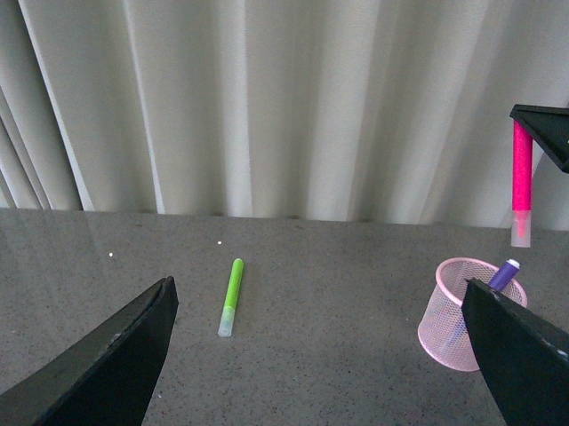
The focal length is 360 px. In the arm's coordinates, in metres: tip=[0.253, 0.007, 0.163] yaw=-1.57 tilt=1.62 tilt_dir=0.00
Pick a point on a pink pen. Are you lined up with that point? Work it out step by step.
Pink pen: at (522, 139)
Spot straight below the gripper: below the image
Offset right in the image ~ 0.180 m
Offset up in the image ~ 0.195 m
Image right, in the arm's axes = (cos(yaw), sin(yaw)) = (cos(-1.57), sin(-1.57)) = (0.001, -1.000)
Image up, in the arm's axes = (-sin(yaw), cos(yaw)) = (1.000, 0.001)
Move = offset right * image right + offset up * image up = 0.180 * (0.001, -1.000) + 0.195 * (1.000, 0.001) = (0.195, -0.180) m
New position = tip + move = (0.253, 0.007) + (0.195, -0.180) = (0.448, -0.173) m
Length of the move = sqrt(0.195**2 + (-0.180)**2) = 0.265 m
Lined up (within 0.02 m)? 0.265 >= 0.02, so no
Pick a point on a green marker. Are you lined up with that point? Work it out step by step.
Green marker: at (226, 324)
Spot straight below the gripper: below the image
Offset right in the image ~ -0.072 m
Offset up in the image ~ 0.246 m
Image right, in the arm's axes = (cos(yaw), sin(yaw)) = (cos(-1.57), sin(-1.57)) = (0.001, -1.000)
Image up, in the arm's axes = (-sin(yaw), cos(yaw)) = (1.000, 0.001)
Move = offset right * image right + offset up * image up = -0.072 * (0.001, -1.000) + 0.246 * (1.000, 0.001) = (0.246, 0.072) m
New position = tip + move = (0.253, 0.007) + (0.246, 0.072) = (0.499, 0.079) m
Length of the move = sqrt(0.246**2 + 0.072**2) = 0.256 m
Lined up (within 0.02 m)? 0.256 >= 0.02, so no
